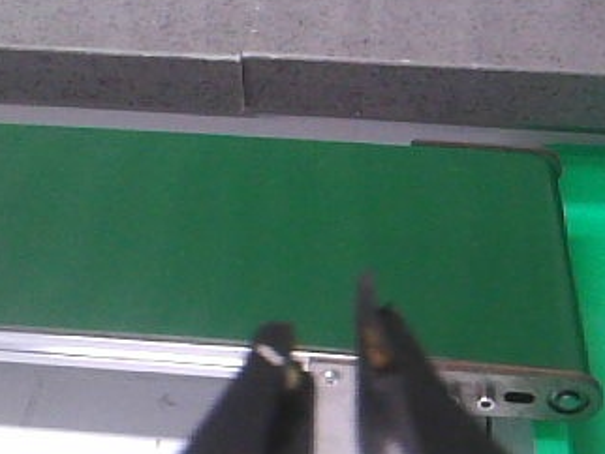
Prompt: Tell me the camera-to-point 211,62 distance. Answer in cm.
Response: 53.7

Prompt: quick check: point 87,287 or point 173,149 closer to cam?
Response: point 87,287

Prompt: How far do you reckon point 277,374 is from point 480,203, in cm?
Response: 37.0

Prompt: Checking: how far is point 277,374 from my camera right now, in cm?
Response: 10.8

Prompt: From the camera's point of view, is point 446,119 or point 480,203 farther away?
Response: point 446,119

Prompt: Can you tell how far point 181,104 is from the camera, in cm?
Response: 55.9

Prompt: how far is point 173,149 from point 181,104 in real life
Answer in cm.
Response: 6.7

